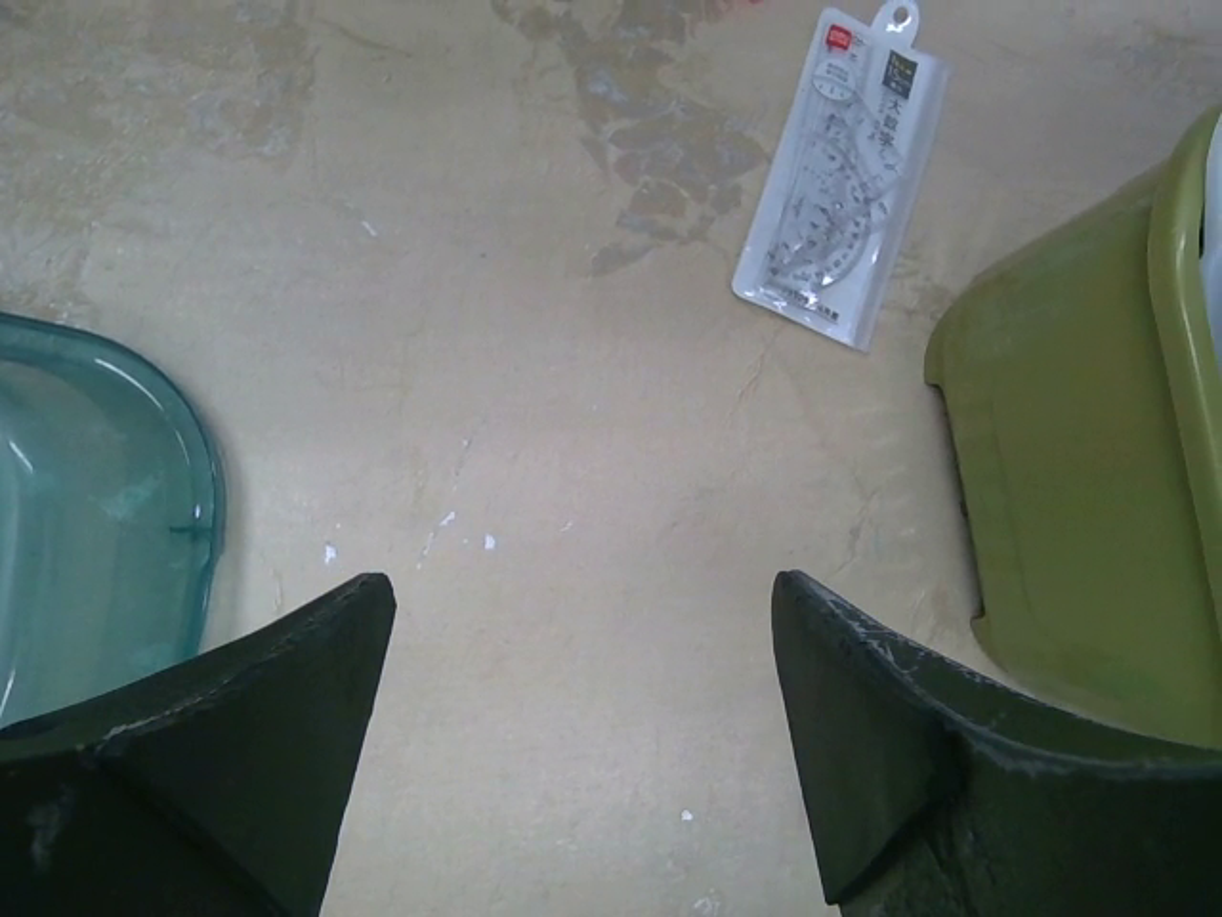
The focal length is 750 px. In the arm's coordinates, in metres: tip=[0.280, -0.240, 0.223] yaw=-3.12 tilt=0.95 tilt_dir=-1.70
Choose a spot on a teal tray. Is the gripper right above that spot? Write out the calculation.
Teal tray: at (96, 516)
Going straight down, the gripper lands at: (503, 561)
Error right in the image ≈ -0.174 m
Error up in the image ≈ 0.019 m
Image right, in the arm's axes = (cos(yaw), sin(yaw)) = (cos(-3.12), sin(-3.12)) = (-1.000, -0.022)
Image up, in the arm's axes = (-sin(yaw), cos(yaw)) = (0.022, -1.000)
Move = error right × image right + error up × image up = -0.174 × (-1.000, -0.022) + 0.019 × (0.022, -1.000) = (0.174, -0.015) m
Goal = tip + move = (0.280, -0.240) + (0.174, -0.015) = (0.454, -0.255) m
Length of the move = √(0.174² + (-0.015)²) = 0.175 m
Lined up (within 0.02 m)? 0.175 ≥ 0.02, so no
